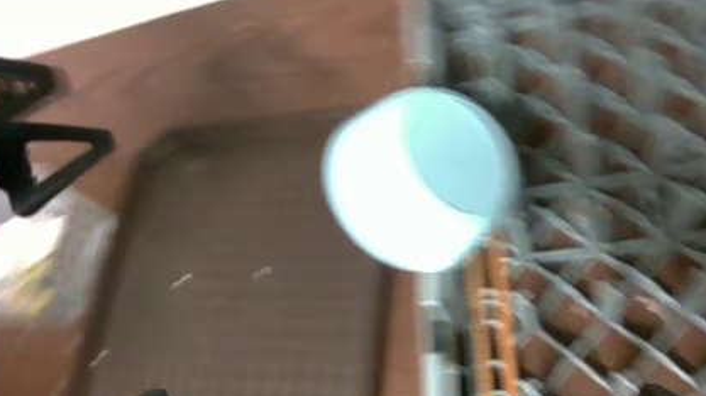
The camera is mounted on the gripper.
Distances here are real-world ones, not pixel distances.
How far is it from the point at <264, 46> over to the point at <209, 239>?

23.0 cm

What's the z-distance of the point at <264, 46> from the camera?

63.3 cm

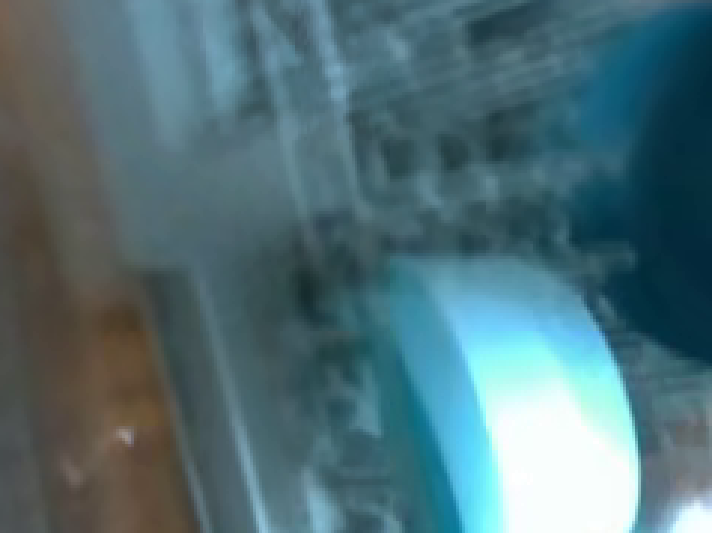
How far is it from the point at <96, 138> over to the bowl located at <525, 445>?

18.3 cm

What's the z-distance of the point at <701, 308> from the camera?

52.7 cm

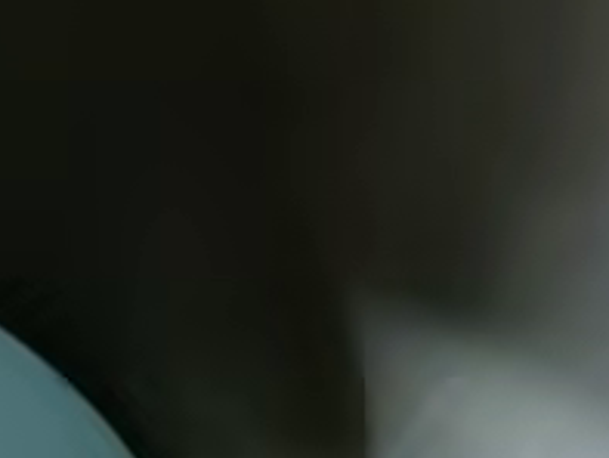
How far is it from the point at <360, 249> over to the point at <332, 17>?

2.2 cm

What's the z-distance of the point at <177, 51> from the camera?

8.8 cm

